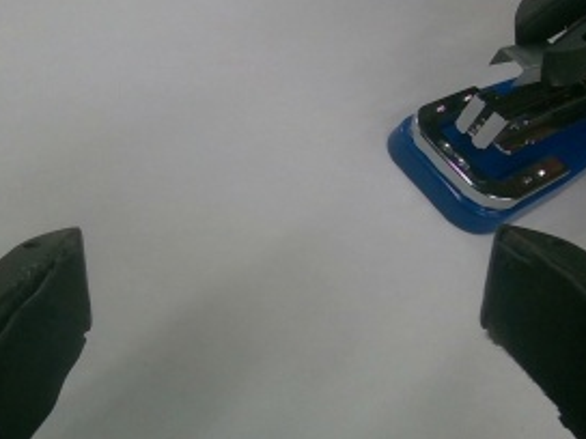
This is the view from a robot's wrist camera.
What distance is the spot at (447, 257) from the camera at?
That's 180 mm.
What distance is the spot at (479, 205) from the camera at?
That's 184 mm.
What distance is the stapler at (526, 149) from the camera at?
That's 196 mm.
